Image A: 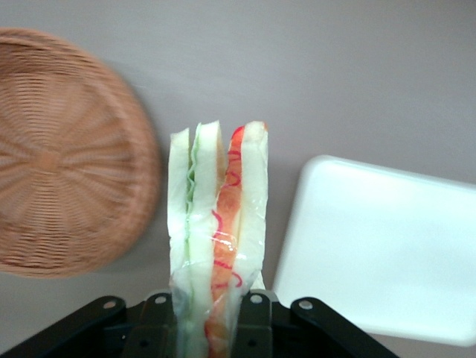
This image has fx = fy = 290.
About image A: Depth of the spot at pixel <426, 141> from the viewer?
16.3 in
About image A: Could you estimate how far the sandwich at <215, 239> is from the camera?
4.8 in
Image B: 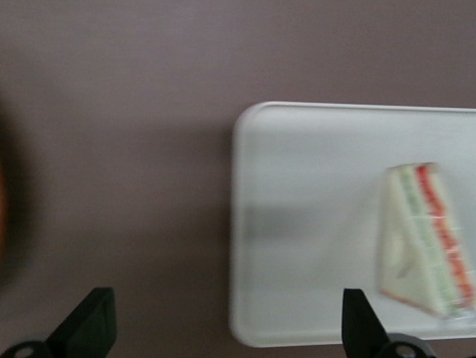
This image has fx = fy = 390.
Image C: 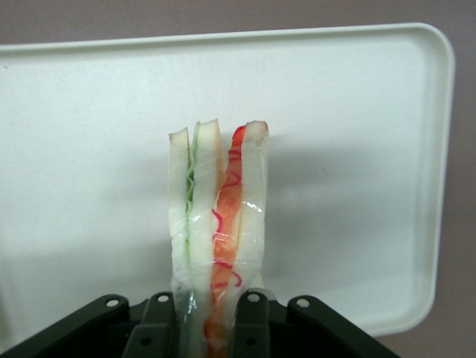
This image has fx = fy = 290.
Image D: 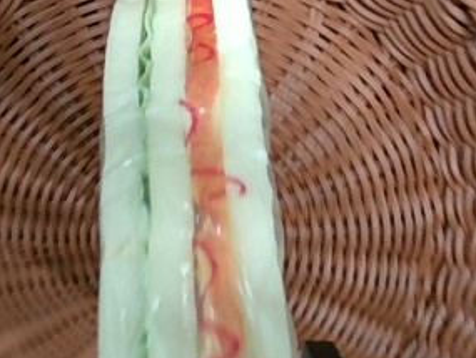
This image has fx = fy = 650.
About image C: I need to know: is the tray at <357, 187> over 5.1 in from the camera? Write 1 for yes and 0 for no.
1
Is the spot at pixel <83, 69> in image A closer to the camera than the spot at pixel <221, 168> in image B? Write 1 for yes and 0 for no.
1
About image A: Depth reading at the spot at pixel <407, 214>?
17.2 in
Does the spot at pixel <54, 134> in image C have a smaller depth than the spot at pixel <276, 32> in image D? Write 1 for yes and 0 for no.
1
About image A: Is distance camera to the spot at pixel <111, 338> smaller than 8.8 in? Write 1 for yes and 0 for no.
1
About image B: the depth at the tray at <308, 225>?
15.7 in
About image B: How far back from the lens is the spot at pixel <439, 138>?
15.0 in
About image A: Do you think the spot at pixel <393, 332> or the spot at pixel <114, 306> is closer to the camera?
The spot at pixel <114, 306>
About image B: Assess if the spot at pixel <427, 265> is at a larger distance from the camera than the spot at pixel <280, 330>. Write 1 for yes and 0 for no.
0
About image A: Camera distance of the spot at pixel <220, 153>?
5.3 in
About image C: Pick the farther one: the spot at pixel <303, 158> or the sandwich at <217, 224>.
The spot at pixel <303, 158>
